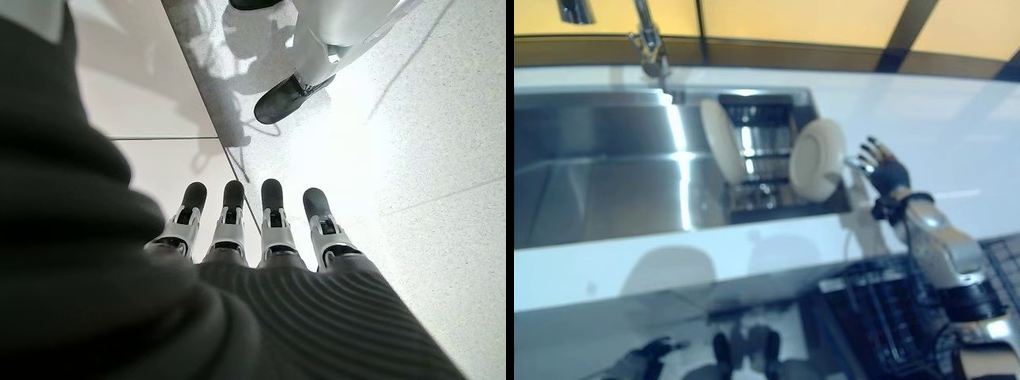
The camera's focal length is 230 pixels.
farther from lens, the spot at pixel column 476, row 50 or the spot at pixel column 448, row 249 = spot at pixel column 448, row 249
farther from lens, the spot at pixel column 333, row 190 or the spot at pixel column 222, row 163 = spot at pixel column 333, row 190
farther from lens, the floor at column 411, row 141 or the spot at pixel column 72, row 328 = floor at column 411, row 141
